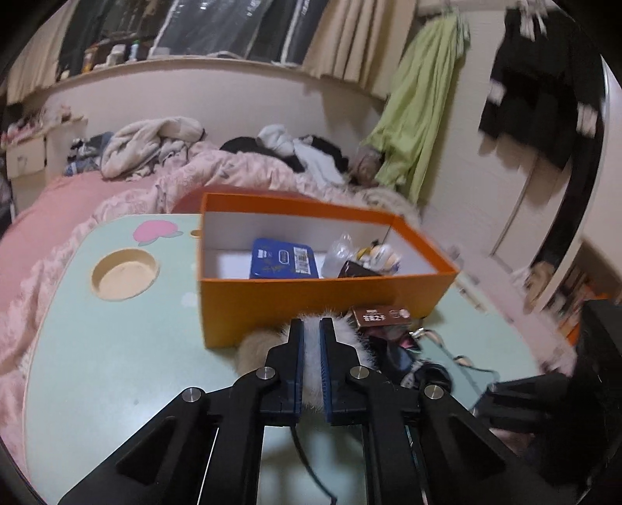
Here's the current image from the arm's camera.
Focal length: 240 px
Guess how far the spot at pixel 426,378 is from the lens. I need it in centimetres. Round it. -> 13 centimetres
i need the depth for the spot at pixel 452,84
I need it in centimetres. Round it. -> 78 centimetres
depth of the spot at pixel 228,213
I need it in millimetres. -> 232 millimetres
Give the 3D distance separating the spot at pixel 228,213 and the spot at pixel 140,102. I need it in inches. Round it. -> 51 inches
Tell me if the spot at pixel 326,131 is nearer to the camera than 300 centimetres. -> Yes
